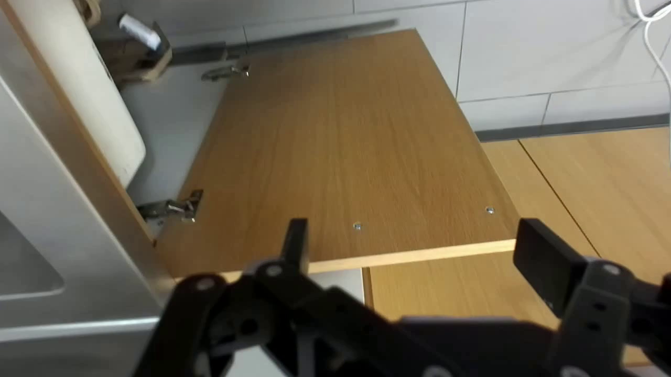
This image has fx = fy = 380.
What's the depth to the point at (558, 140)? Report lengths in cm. The estimated depth of the point at (558, 140) from the camera is 117.1 cm.
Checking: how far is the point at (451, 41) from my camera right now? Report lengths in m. The camera sees the point at (451, 41) at a depth of 1.034 m.
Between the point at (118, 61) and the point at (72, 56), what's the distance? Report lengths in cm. The distance separating the point at (118, 61) and the point at (72, 56) is roughly 60.9 cm.
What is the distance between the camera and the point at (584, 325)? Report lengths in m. The z-distance from the camera to the point at (584, 325) is 0.085 m.
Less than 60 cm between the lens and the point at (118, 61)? no
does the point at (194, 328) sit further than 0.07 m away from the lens yes
